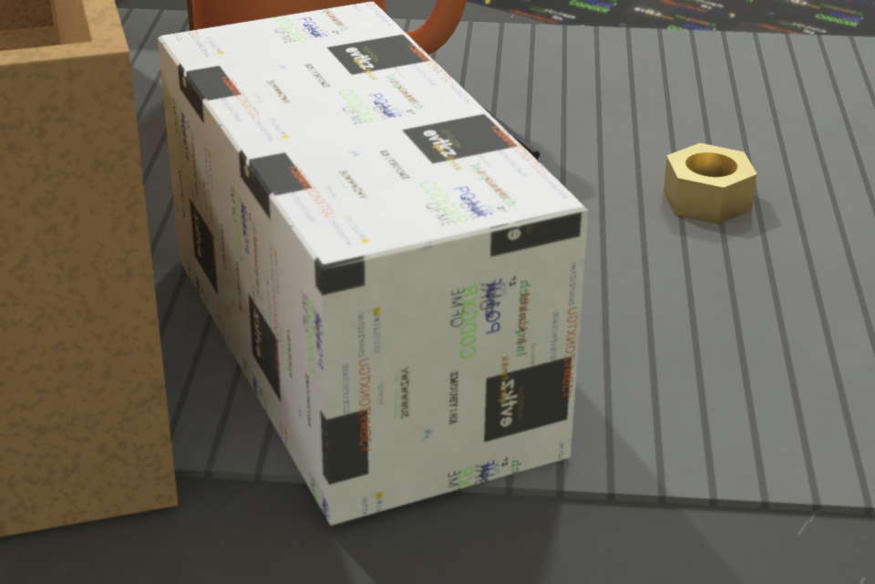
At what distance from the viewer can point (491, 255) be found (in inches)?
13.77

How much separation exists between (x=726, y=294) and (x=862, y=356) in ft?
0.149

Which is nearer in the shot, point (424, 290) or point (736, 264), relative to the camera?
point (424, 290)

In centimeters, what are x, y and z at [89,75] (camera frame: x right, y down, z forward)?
(-7.0, -4.4, 31.3)

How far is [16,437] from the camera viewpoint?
1.165ft

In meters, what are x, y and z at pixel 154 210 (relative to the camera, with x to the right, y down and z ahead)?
(-0.091, -0.026, 0.497)

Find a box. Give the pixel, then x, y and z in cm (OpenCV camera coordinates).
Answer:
[374, 255], at (-1.4, -0.8, 33.7)

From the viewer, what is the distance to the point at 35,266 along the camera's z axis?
0.333 metres

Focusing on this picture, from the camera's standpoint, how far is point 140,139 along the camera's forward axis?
1.766 feet

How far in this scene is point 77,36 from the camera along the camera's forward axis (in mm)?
387

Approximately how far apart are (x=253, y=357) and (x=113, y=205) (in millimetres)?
88

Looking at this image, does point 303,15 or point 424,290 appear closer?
point 424,290

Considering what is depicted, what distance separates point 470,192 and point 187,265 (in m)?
0.133

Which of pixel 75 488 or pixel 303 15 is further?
pixel 303 15

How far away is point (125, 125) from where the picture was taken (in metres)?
0.321

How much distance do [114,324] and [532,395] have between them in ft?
0.334

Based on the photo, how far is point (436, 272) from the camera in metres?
0.346

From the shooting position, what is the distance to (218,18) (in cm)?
53.2
